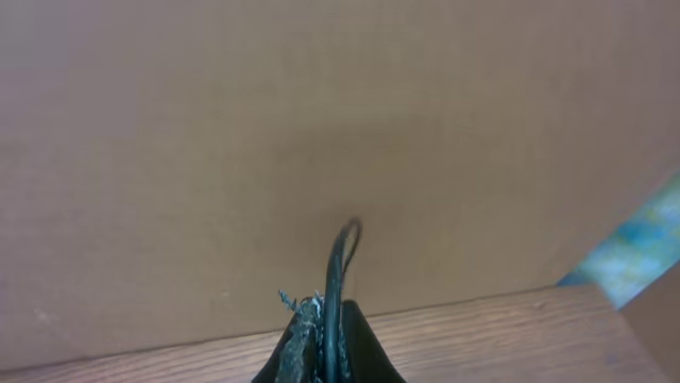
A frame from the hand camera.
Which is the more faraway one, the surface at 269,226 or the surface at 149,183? The surface at 269,226
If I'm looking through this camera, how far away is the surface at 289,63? 21.7 cm
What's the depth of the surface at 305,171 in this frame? 28.3 cm
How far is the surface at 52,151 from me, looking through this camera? 23.2 cm
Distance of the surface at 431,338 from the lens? 46.6 cm
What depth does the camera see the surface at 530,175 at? 33.1 cm
